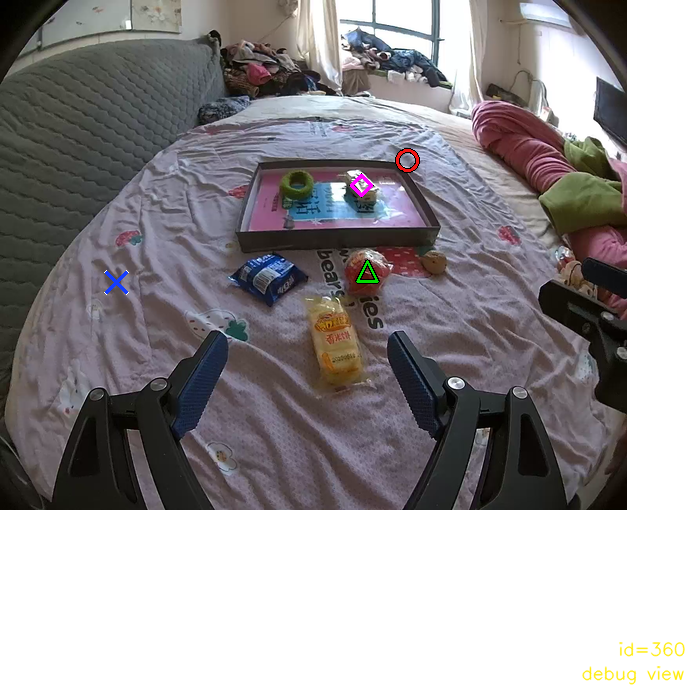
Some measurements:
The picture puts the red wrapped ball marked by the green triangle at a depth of 9.8 in.
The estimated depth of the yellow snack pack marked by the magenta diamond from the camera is 16.1 in.
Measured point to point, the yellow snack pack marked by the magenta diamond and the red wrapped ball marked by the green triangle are 8.8 in apart.
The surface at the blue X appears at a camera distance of 11.4 in.
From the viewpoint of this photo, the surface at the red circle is 20.8 in away.
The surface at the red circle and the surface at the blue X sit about 26.2 in from each other.
